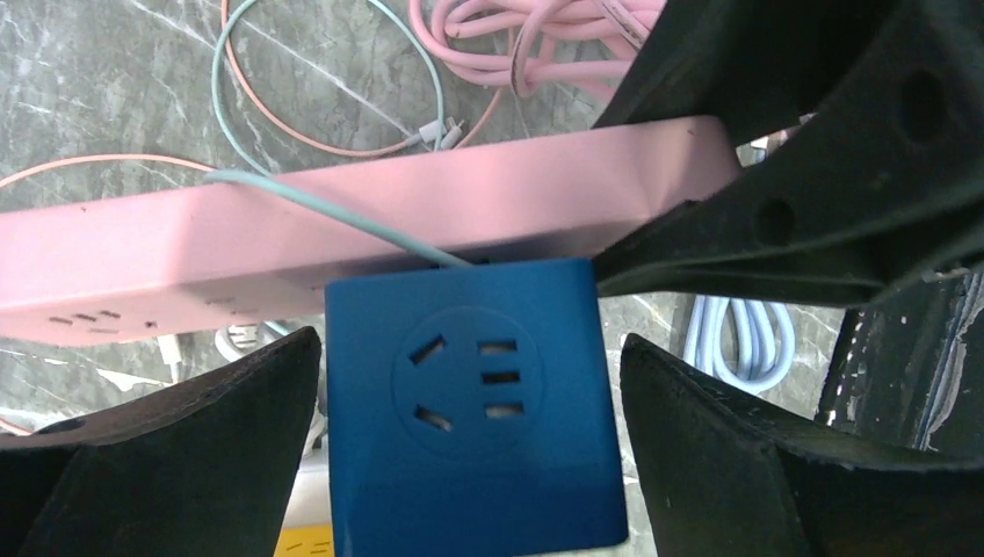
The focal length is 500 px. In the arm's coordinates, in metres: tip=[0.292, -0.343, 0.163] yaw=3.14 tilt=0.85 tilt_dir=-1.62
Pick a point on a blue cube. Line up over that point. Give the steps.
Blue cube: pixel (476, 464)
Spot straight below the gripper: (470, 340)
Offset right in the image ≈ 0.000 m
Offset up in the image ≈ -0.015 m
Image right, in the arm's axes = (cos(yaw), sin(yaw)) = (cos(3.14), sin(3.14)) = (-1.000, 0.002)
Image up, in the arm's axes = (-sin(yaw), cos(yaw)) = (-0.002, -1.000)
Move = offset right × image right + offset up × image up = 0.000 × (-1.000, 0.002) + (-0.015) × (-0.002, -1.000) = (0.000, 0.015) m
New position = tip + move = (0.292, -0.343) + (0.000, 0.015) = (0.292, -0.328) m
Length of the move = √(0.000² + 0.015²) = 0.015 m
Lined up to begin with (within 0.02 m)? 0.015 < 0.02, so yes
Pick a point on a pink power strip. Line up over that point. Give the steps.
Pink power strip: pixel (200, 258)
Spot straight below the gripper: (470, 340)
Offset right in the image ≈ -0.062 m
Offset up in the image ≈ 0.024 m
Image right, in the arm's axes = (cos(yaw), sin(yaw)) = (cos(3.14), sin(3.14)) = (-1.000, 0.002)
Image up, in the arm's axes = (-sin(yaw), cos(yaw)) = (-0.002, -1.000)
Move = offset right × image right + offset up × image up = -0.062 × (-1.000, 0.002) + 0.024 × (-0.002, -1.000) = (0.062, -0.024) m
New position = tip + move = (0.292, -0.343) + (0.062, -0.024) = (0.354, -0.367) m
Length of the move = √(0.062² + (-0.024)²) = 0.066 m
Lined up to begin with (within 0.02 m)? 0.066 ≥ 0.02, so no
